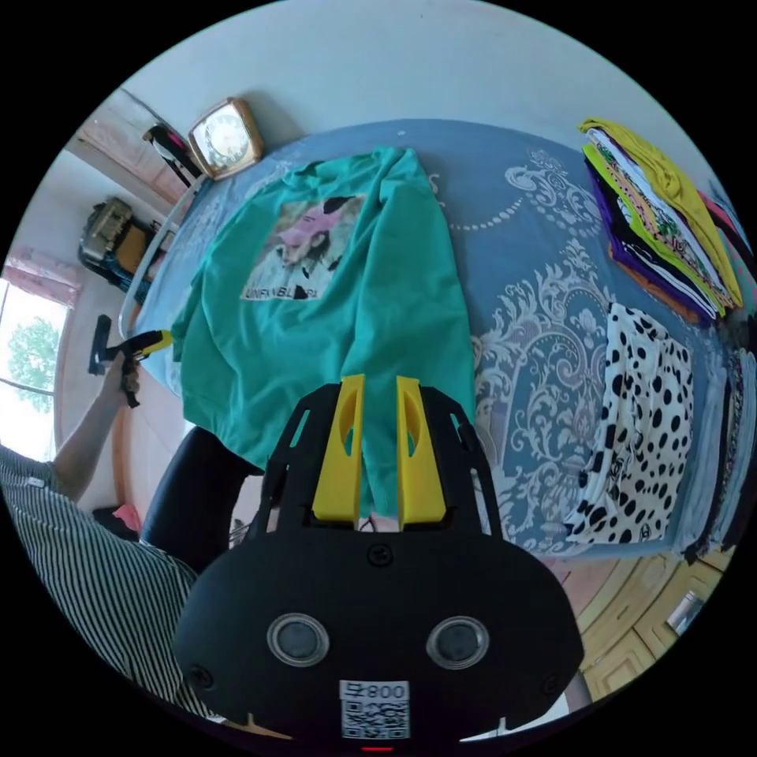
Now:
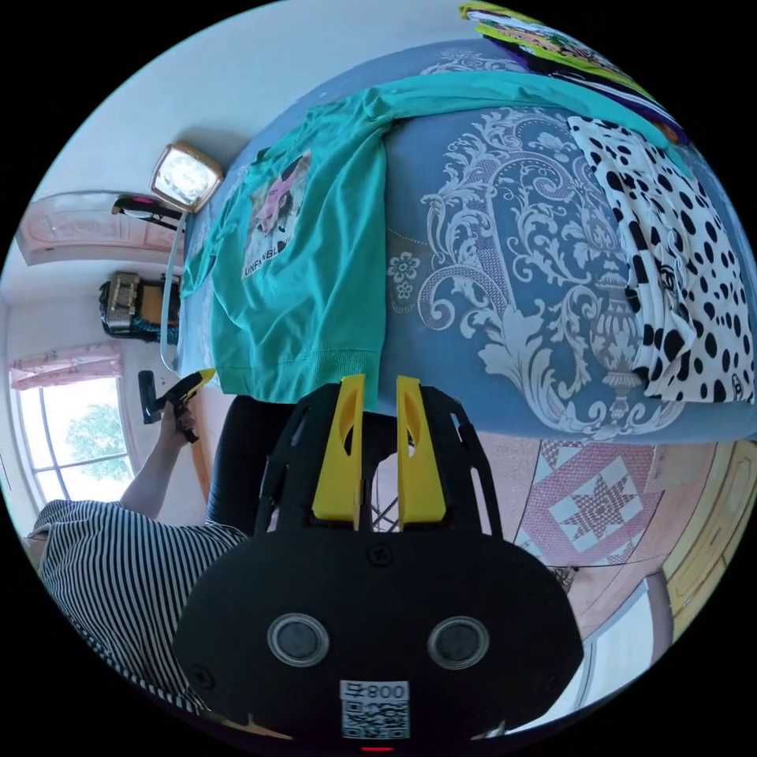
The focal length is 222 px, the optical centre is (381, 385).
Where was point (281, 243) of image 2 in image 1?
[300, 289]
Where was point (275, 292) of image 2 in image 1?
[278, 343]
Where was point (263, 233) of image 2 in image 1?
[282, 262]
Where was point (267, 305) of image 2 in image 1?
[264, 351]
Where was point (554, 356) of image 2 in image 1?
[514, 508]
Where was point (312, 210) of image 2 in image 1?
[349, 278]
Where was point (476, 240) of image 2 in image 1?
[494, 402]
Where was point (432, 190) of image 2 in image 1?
[476, 332]
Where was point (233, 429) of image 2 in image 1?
[190, 462]
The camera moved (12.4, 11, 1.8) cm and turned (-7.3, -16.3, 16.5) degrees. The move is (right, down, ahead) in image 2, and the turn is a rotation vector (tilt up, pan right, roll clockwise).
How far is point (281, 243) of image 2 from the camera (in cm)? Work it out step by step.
Same point in image 1: (300, 289)
Lens distortion: too large to triangulate
Estimated depth ≈ 42.3 cm
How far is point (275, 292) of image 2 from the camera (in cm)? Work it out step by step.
Same point in image 1: (278, 343)
Lens distortion: too large to triangulate
Estimated depth ≈ 41.7 cm
